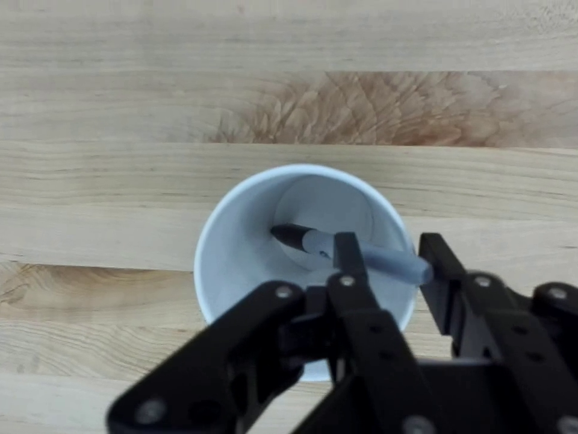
> What is the distance between the camera and point x=412, y=55?
A: 9.4cm
B: 15.3cm
C: 25.0cm
C
> is the grey pen at x=397, y=264 further away than 10cm from cam
A: Yes
B: No
A
> How far away from the viewer does point x=280, y=118 sit?
A: 62.2cm
B: 17.7cm
C: 40.9cm
D: 26.9cm
D
> Camera distance of point x=386, y=397?
A: 7.4cm
B: 34.1cm
C: 15.9cm
A
